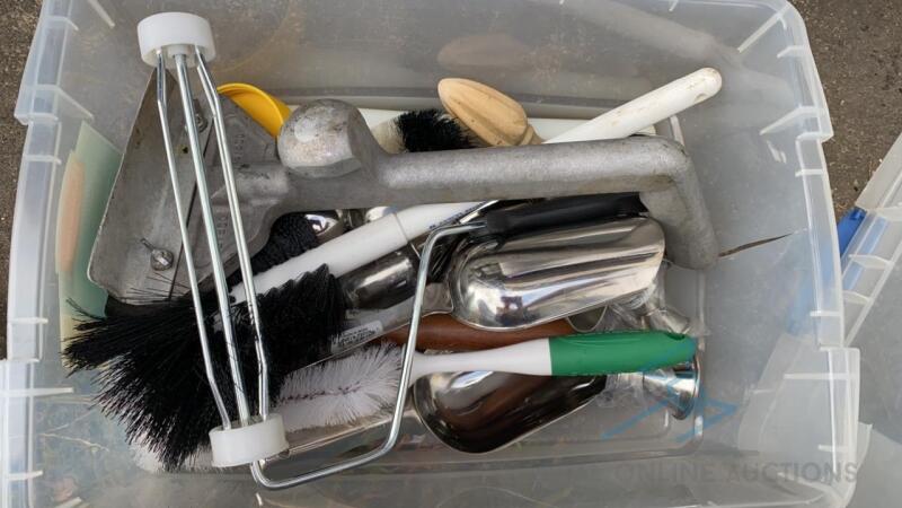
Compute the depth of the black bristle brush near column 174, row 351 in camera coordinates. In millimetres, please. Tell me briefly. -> Roughly 633 mm.
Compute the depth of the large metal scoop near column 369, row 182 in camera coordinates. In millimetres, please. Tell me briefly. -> Roughly 659 mm.
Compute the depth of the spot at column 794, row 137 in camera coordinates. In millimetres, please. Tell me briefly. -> Roughly 741 mm.
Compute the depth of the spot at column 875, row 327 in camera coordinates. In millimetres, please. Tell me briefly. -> Roughly 816 mm.
